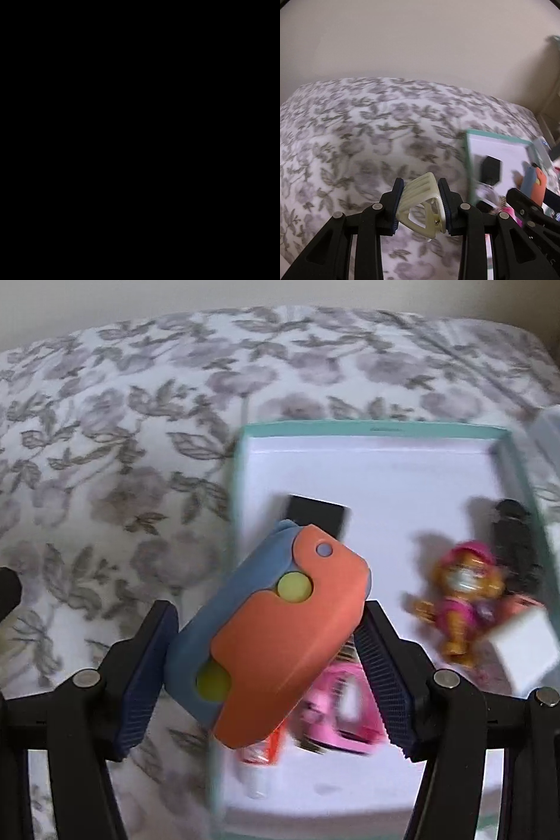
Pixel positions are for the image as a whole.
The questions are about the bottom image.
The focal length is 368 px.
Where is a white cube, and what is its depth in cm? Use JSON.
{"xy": [526, 639], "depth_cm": 15.9}
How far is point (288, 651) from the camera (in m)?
0.097
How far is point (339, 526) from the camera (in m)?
0.230
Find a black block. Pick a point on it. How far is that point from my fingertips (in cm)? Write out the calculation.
Where the fingertips would meet: pixel (264, 611), depth ≈ 12.9 cm
Black block: pixel (317, 511), depth ≈ 23.7 cm
Forward = object depth - fingertip depth = 23.7 - 12.9 = 10.8 cm
Right of the fingertips ≈ 3.5 cm
Down from the fingertips ≈ -3.6 cm
Total distance = √(forward² + right² + down²) = √(10.8² + 3.5² + (-3.6)²) = 11.9 cm
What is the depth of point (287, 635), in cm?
10.0
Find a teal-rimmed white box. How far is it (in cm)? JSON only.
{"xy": [374, 431], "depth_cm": 28.2}
